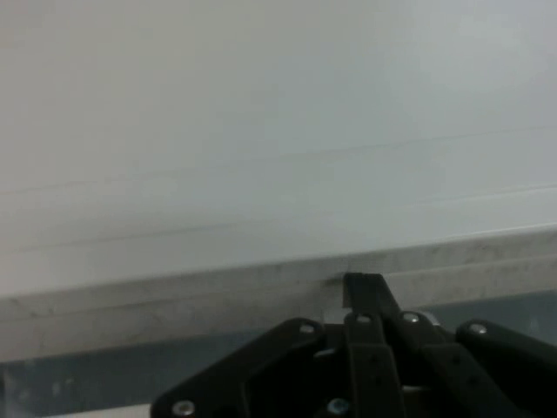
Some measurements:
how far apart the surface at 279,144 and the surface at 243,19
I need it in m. 0.079 metres.
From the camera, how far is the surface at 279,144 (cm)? 21.5 centimetres.
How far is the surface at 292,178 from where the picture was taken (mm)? 204 millimetres.
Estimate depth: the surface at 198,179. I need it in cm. 20.6 centimetres.
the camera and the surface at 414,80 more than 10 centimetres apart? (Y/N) Y.
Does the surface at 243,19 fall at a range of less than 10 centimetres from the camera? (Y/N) N.
